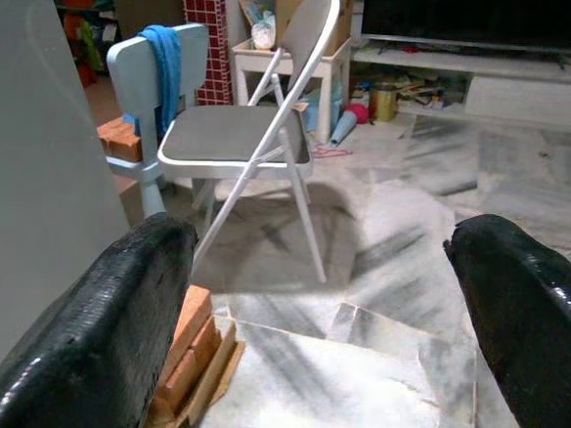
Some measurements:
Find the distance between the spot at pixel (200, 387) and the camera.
0.849 m
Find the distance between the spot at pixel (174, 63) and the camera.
1.035 m
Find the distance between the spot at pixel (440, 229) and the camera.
1.373 m
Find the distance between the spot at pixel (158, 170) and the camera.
1.128 m
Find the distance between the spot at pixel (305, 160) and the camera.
0.961 m
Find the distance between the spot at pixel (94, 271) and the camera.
0.069 m
